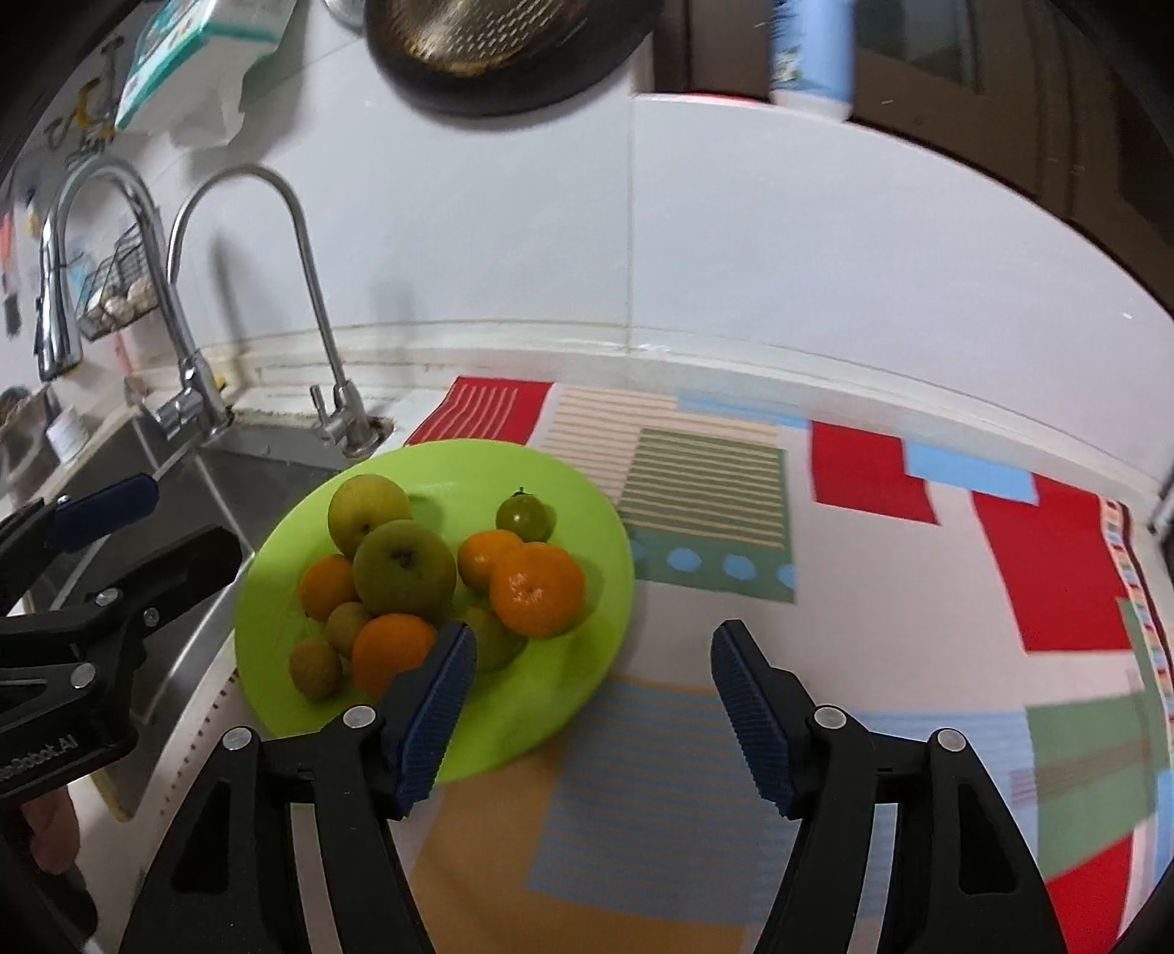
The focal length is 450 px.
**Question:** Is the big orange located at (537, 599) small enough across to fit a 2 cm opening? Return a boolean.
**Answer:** false

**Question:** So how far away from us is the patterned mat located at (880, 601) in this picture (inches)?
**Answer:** 8 in

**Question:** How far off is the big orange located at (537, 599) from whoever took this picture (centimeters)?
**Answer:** 18 cm

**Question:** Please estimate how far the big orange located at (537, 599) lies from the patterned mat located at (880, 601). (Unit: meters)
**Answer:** 0.19 m

